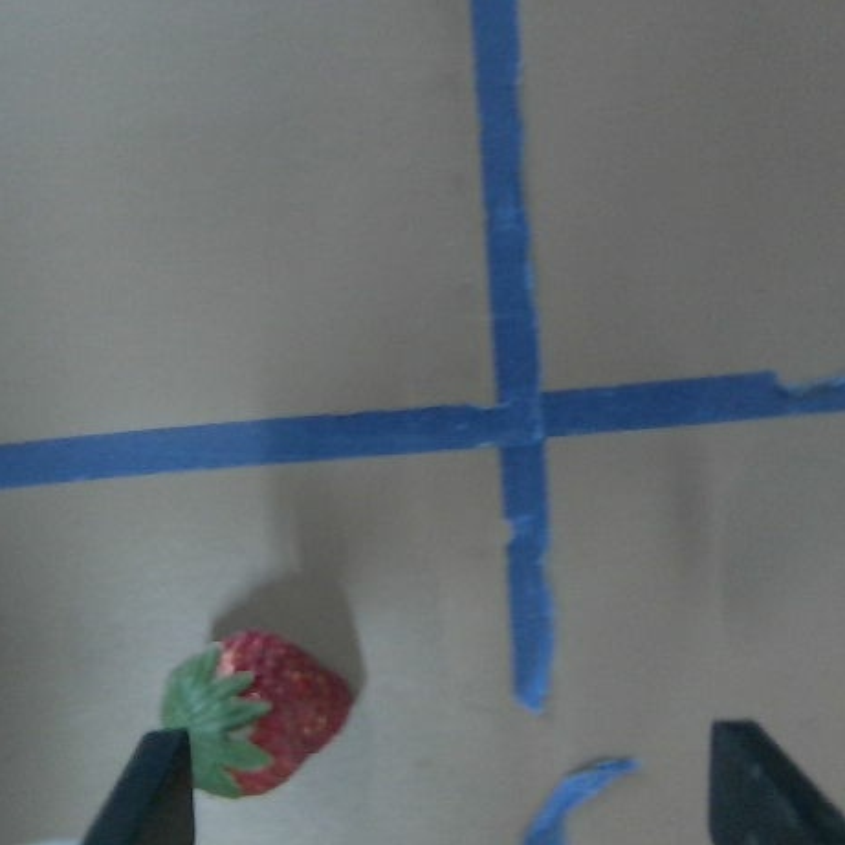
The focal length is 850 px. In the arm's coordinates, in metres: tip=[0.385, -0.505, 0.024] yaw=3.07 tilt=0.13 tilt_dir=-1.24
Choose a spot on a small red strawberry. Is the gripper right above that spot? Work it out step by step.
Small red strawberry: at (257, 702)
Where the gripper would land: (443, 703)
Offset right in the picture ≈ -0.035 m
Offset up in the picture ≈ 0.009 m
Picture right, in the arm's axes = (cos(yaw), sin(yaw)) = (cos(3.07), sin(3.07)) = (-0.997, 0.072)
Picture up, in the arm's axes = (-sin(yaw), cos(yaw)) = (-0.072, -0.997)
Move = offset right × picture right + offset up × picture up = -0.035 × (-0.997, 0.072) + 0.009 × (-0.072, -0.997) = (0.034, -0.011) m
Target = tip + move = (0.385, -0.505) + (0.034, -0.011) = (0.419, -0.516) m
Length of the move = √(0.034² + (-0.011)²) = 0.036 m
Lined up (within 0.02 m)? 0.036 ≥ 0.02, so no
